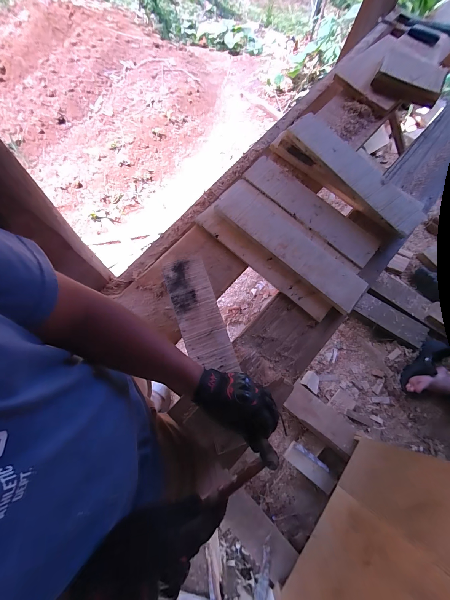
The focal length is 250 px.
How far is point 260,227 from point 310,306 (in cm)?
21.9

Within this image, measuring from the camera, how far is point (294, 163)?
687mm

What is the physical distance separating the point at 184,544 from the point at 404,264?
1480 mm

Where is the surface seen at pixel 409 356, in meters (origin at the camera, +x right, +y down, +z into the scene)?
(0.867, 0.266, 1.196)

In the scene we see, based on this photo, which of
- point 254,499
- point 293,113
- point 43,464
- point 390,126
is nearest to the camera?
point 43,464

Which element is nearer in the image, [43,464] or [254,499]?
[43,464]

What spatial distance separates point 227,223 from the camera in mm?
612

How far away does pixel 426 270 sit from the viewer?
1268mm

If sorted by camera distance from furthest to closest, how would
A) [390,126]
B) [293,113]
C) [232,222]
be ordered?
[390,126]
[293,113]
[232,222]

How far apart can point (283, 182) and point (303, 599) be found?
120.9cm

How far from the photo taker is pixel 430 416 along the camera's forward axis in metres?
1.165

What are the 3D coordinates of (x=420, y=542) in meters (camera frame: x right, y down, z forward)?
(0.430, 0.535, 0.560)

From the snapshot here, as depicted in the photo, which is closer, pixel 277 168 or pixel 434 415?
pixel 277 168

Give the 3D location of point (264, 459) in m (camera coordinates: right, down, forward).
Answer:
(0.052, 0.208, 0.332)

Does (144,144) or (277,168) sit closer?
(277,168)

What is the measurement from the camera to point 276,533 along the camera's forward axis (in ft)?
3.136

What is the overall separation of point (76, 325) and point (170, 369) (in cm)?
15.2

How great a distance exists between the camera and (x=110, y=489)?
1.017ft

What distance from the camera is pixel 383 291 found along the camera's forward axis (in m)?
1.272

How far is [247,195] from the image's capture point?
63.8 cm

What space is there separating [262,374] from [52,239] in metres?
0.445

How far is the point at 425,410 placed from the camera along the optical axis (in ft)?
3.798

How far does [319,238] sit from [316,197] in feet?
0.376
